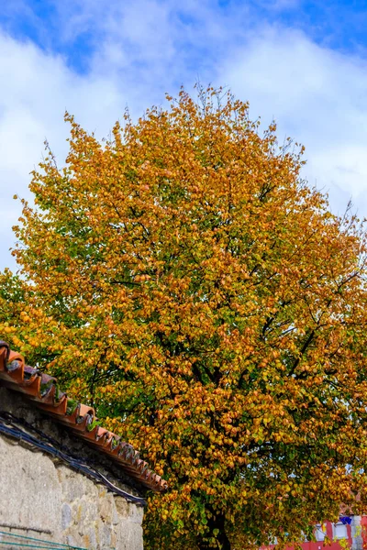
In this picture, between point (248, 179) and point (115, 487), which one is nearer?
point (115, 487)

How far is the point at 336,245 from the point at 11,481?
11.7m

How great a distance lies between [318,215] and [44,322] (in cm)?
805

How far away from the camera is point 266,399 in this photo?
11.2 meters

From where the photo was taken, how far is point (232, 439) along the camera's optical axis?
12406 mm

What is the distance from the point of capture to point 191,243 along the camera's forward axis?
44.8 feet

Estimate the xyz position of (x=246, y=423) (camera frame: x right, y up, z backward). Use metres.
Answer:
(1.25, -2.97, -11.66)

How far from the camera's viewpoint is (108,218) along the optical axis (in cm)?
1392

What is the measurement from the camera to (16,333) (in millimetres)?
12664

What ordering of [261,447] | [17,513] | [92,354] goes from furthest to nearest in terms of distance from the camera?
[261,447] > [92,354] > [17,513]

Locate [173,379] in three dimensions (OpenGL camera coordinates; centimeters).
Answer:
(-19, -205, -1149)

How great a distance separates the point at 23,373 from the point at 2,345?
1.17ft

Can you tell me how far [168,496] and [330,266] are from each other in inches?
257

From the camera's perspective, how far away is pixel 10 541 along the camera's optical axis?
163 inches

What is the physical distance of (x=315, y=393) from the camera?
13094 millimetres

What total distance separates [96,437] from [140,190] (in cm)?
937

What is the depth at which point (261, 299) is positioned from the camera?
13.5 meters

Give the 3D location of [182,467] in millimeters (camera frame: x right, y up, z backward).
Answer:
(-27, -3781, -11445)

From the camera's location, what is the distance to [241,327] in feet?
41.4

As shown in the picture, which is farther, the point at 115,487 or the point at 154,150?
the point at 154,150

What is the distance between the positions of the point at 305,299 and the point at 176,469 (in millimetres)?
4760

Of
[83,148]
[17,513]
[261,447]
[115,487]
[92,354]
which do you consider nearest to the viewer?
[17,513]
